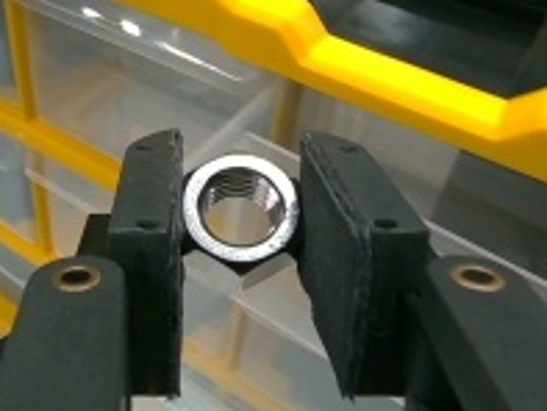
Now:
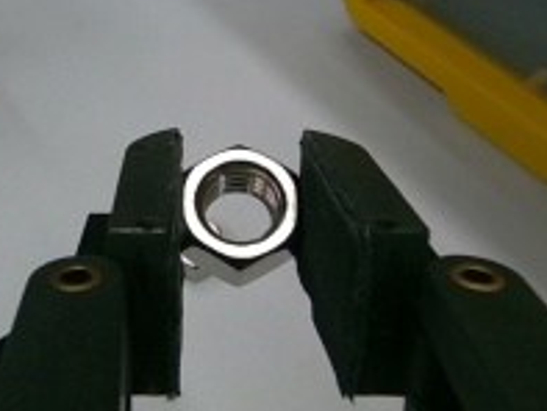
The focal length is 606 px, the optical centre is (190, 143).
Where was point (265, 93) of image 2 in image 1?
out of view
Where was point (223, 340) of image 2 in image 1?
out of view
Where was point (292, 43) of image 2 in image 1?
out of view
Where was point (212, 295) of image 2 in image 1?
out of view
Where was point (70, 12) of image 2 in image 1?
out of view
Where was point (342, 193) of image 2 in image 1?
on the gripper
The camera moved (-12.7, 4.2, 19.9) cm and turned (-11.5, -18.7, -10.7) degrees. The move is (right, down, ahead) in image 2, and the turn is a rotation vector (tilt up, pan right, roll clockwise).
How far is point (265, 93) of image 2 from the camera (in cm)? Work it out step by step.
In image 1: out of view, so can't triangulate
Depth by eye ≈ 29.0 cm
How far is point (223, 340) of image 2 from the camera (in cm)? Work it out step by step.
In image 1: out of view, so can't triangulate
Depth by eye ≈ 21.6 cm
